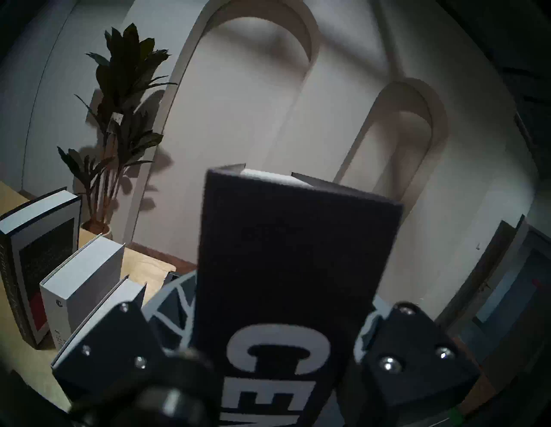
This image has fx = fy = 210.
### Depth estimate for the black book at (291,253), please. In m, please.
0.06

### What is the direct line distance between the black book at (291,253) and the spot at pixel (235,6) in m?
1.88

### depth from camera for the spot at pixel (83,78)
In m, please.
1.23

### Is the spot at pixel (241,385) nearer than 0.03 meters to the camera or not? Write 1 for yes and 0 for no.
0

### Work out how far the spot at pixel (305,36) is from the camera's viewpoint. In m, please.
1.34

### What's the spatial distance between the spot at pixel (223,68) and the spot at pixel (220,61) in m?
0.05

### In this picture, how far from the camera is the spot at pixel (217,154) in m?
1.57

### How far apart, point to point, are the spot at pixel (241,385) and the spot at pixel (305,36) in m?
1.86

